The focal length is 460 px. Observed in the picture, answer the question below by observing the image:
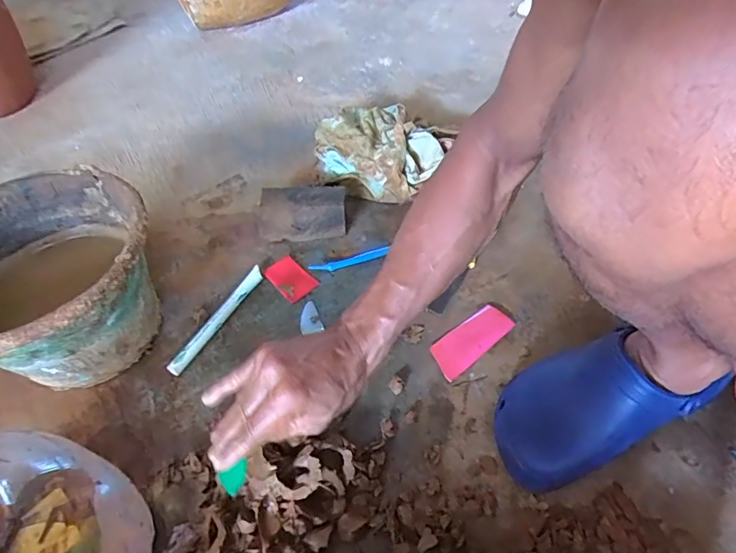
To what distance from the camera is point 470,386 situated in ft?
1.69

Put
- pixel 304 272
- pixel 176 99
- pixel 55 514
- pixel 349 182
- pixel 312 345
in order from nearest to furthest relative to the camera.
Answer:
pixel 312 345, pixel 55 514, pixel 304 272, pixel 349 182, pixel 176 99

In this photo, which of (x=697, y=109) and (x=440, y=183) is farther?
(x=440, y=183)

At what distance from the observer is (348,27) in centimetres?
109.3

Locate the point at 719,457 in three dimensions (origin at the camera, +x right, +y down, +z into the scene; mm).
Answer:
(341, 175, 446)

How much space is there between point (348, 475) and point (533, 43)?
401 mm

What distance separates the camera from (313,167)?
77.2 centimetres

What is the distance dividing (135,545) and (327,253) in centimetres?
40.5

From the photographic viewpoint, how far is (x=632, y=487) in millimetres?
439

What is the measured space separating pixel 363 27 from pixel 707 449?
1.04m

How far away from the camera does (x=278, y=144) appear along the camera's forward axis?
33.36 inches

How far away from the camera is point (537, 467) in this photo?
0.42 meters

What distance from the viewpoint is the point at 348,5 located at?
1.15 m

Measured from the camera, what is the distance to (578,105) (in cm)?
14.7

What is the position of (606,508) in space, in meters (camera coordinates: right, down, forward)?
(0.222, 0.215, 0.426)

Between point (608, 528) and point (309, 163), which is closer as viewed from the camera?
point (608, 528)

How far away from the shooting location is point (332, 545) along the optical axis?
1.405 feet

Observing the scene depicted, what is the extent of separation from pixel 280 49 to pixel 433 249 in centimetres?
84.0

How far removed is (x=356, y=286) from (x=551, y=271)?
0.26 metres

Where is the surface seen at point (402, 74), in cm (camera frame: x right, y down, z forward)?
(7.1, -41.1, 93.4)

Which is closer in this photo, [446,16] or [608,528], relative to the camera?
[608,528]

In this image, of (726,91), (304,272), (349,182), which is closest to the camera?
(726,91)

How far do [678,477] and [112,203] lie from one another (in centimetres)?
68.5
